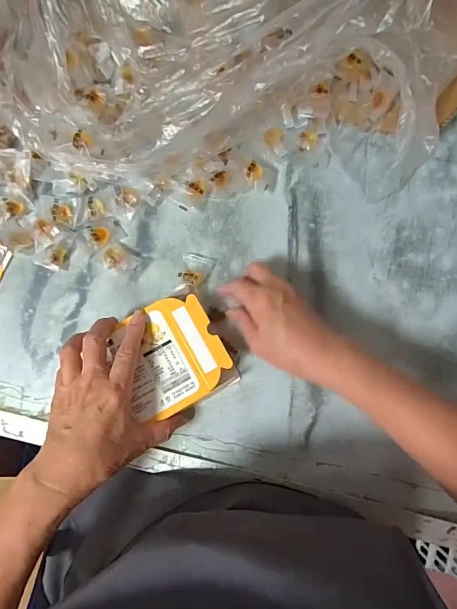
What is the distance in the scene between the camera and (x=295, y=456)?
392 millimetres

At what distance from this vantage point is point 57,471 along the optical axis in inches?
11.85

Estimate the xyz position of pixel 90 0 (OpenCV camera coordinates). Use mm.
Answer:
(-133, -293, 370)

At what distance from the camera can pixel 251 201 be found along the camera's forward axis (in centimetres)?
43.9

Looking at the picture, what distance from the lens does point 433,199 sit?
17.11 inches

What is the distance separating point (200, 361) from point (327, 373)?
0.12 metres

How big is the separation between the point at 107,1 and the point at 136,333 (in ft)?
1.06

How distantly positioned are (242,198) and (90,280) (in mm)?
198

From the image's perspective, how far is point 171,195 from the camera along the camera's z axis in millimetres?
436

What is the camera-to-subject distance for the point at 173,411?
36.9 cm

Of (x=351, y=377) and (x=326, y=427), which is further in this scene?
(x=326, y=427)

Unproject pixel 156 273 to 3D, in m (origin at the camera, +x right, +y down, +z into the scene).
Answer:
(-0.082, -0.034, 0.430)

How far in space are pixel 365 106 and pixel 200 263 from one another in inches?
10.13

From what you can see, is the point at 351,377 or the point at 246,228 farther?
the point at 246,228

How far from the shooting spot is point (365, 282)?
41.8 cm

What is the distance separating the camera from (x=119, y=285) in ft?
1.41

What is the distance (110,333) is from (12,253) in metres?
0.16

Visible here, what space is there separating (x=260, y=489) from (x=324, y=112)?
0.41 meters

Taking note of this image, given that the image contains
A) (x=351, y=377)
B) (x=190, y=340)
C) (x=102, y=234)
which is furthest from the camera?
(x=102, y=234)

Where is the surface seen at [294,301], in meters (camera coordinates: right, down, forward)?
(0.061, -0.002, 0.346)

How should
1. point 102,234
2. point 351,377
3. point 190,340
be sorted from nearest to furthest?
point 351,377, point 190,340, point 102,234

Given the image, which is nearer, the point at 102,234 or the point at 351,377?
the point at 351,377

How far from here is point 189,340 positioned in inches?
14.99
